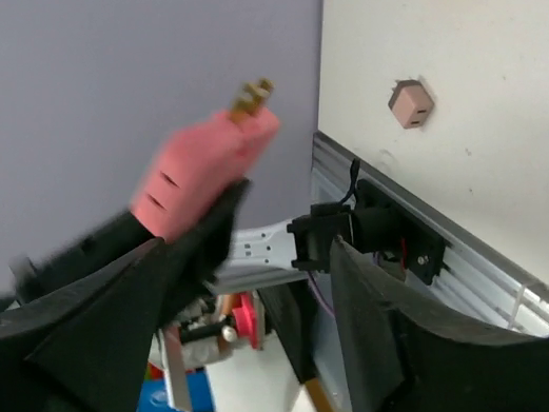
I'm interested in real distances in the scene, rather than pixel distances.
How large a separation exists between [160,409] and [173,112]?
2.408 metres

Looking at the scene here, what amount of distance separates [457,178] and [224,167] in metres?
0.382

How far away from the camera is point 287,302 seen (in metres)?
1.093

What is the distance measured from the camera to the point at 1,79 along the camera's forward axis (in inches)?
24.01

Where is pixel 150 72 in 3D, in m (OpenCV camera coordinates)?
(-0.208, -0.224, 0.679)

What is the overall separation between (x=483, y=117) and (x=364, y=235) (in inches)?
7.99

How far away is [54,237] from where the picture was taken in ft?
2.443

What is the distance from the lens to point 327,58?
725mm

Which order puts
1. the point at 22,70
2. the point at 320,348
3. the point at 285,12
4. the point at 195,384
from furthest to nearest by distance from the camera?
1. the point at 195,384
2. the point at 320,348
3. the point at 285,12
4. the point at 22,70

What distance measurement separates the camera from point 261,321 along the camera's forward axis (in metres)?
1.537

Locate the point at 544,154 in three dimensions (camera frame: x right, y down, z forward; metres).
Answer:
(0.230, -0.044, 0.357)

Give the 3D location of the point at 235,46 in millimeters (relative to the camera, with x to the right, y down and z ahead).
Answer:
(-68, -275, 707)

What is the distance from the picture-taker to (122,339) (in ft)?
0.345

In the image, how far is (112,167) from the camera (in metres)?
0.725

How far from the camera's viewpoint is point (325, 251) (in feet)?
1.704

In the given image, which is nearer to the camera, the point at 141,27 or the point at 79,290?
the point at 79,290

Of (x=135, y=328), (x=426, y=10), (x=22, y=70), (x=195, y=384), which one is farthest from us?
(x=195, y=384)

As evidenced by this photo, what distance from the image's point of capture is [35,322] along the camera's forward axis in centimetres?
7.4

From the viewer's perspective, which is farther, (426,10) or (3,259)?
(3,259)

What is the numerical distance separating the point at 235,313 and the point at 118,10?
46.54 inches

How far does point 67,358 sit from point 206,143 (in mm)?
83

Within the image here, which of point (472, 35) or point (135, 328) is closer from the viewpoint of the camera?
point (135, 328)

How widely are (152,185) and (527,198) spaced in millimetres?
358
